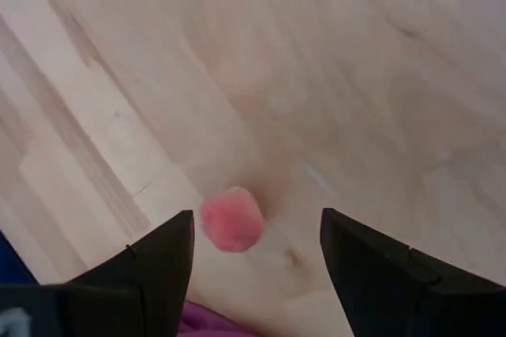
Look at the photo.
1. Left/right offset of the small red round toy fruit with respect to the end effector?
Left by 0.008 m
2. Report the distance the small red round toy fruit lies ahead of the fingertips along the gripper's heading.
0.017 m
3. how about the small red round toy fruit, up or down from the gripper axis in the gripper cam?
Down
